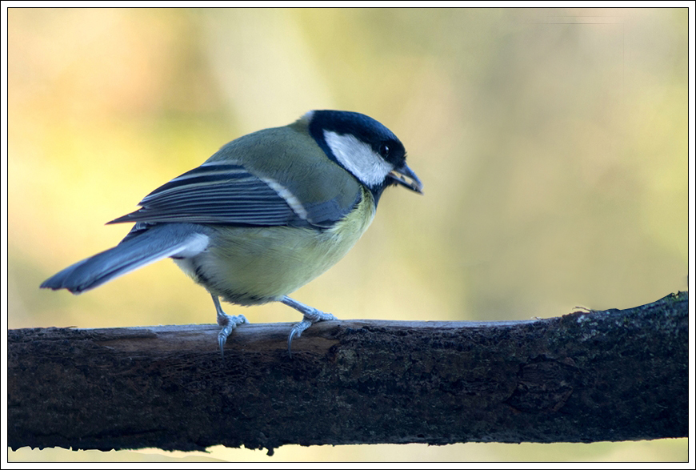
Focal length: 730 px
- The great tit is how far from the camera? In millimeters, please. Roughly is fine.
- About 228 millimeters
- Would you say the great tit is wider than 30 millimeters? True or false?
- True
